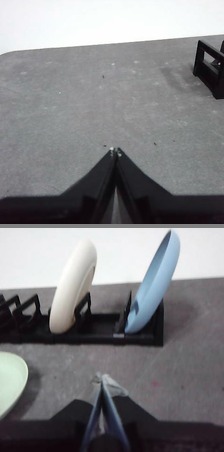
Not the pixel distance, the real one: how far is the spot at column 101, row 301 from the rack at column 66, row 330 (meters)? Format: JSON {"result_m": 0.24}
Not the pixel distance, the real one: how far is the spot at column 143, row 250 from the spot at column 19, row 262 (meters)? Format: JSON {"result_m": 0.47}
Not the pixel distance, the real one: how far is the spot at column 91, row 426 from the spot at column 28, row 305 (meters)? Format: JSON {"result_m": 0.44}
Not the pixel distance, the real one: how far is the spot at column 105, row 321 from the spot at column 23, row 305 (meters)? Format: JSON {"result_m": 0.19}
Can you tell how far the rack at column 66, row 330 is from the camera (meters)? Format: JSON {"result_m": 0.43}
